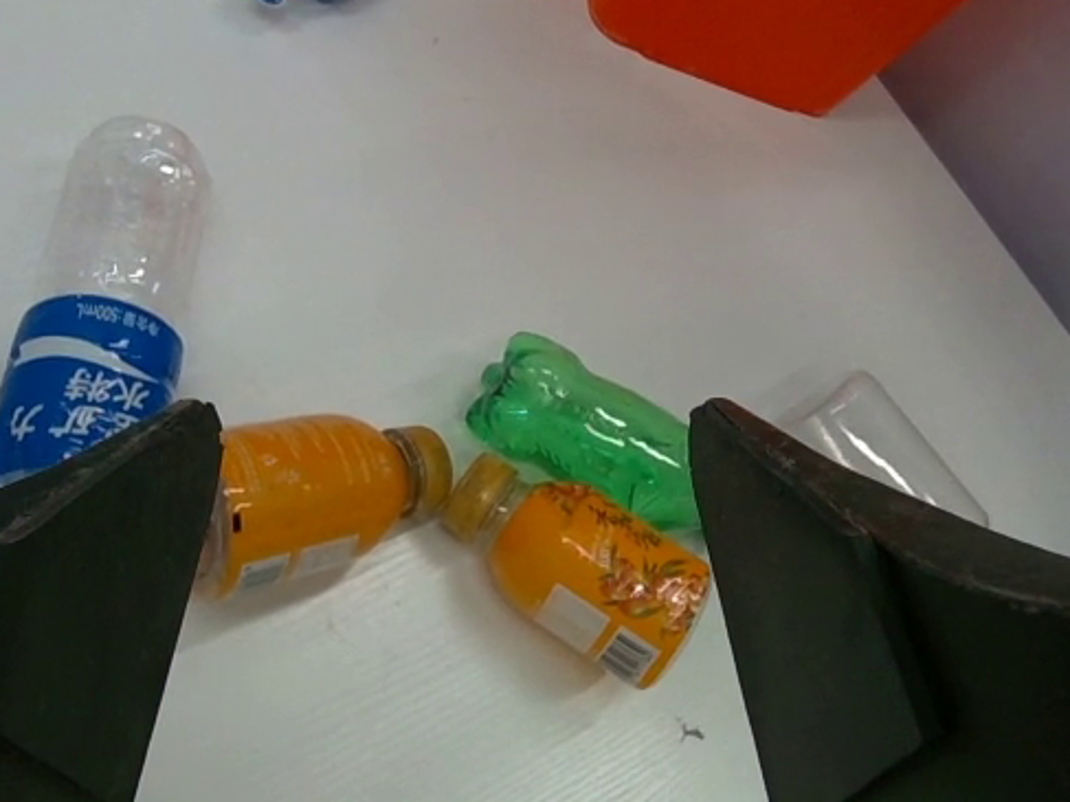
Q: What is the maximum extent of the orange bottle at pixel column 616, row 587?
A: 115 mm
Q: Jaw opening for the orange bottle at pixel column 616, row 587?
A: 62 mm
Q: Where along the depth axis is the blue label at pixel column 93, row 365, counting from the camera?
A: 312 mm
